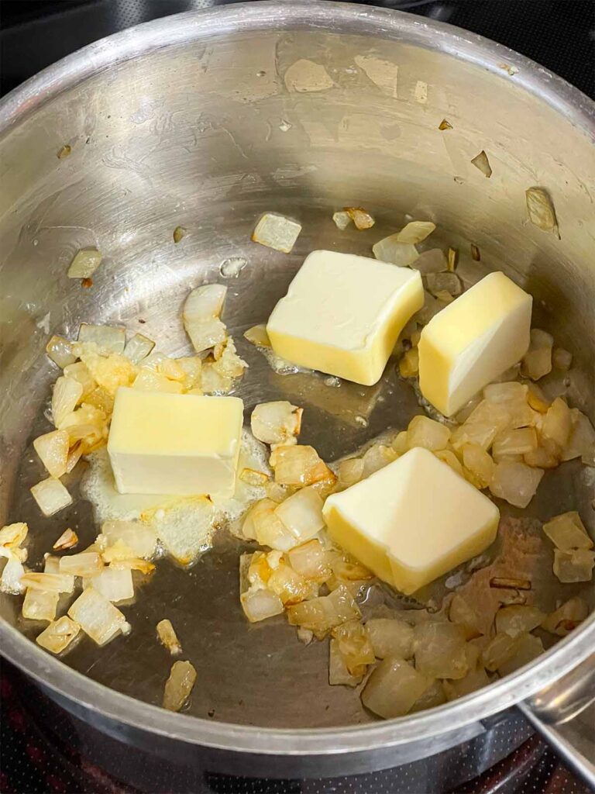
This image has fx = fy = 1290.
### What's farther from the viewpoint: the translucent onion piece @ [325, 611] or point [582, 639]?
I think the translucent onion piece @ [325, 611].

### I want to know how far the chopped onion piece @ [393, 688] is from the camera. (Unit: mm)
The depth is 308 millimeters.

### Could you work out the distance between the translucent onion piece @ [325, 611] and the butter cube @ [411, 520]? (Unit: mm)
Just about 32 millimeters.

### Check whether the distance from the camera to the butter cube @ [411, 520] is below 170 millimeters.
No.

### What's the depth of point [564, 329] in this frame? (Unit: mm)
Close to 359 millimeters.

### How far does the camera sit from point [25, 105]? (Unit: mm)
Looks like 330 millimeters.

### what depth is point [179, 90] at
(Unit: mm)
Looks like 356 millimeters.

